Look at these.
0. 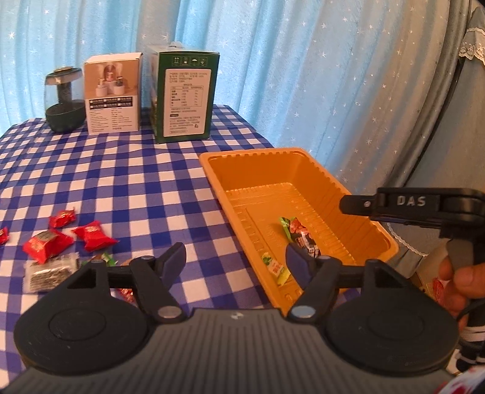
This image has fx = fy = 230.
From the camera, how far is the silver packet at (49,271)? Approx. 18.6cm.
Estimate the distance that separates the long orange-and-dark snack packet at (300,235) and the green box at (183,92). Approx. 34.9cm.
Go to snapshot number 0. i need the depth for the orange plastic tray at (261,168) Approx. 40.7cm.
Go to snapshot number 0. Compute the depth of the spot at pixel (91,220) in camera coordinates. Approx. 28.4cm.
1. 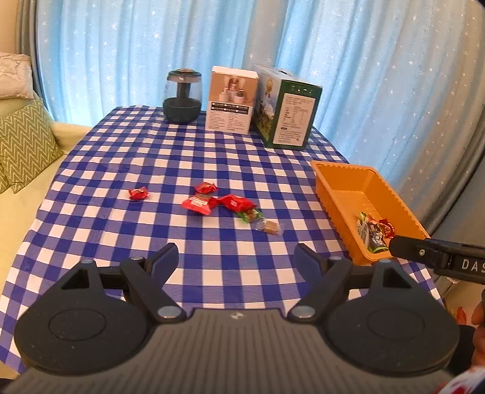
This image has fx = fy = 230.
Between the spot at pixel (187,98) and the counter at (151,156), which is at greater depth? The spot at pixel (187,98).
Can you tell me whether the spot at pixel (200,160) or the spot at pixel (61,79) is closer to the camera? The spot at pixel (200,160).
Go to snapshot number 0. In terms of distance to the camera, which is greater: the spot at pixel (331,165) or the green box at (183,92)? The spot at pixel (331,165).
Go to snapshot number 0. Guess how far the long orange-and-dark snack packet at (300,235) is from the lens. Approx. 31.6cm.
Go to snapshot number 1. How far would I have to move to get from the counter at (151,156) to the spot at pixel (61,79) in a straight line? Approx. 107.1cm.
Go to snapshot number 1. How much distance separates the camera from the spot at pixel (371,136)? Approx. 89.5cm.
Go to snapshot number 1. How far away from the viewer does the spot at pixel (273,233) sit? Approx. 39.5cm.
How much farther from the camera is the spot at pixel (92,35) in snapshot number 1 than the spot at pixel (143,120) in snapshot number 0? 16.7cm.
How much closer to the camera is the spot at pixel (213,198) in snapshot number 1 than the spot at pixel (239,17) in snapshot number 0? 13.1cm.
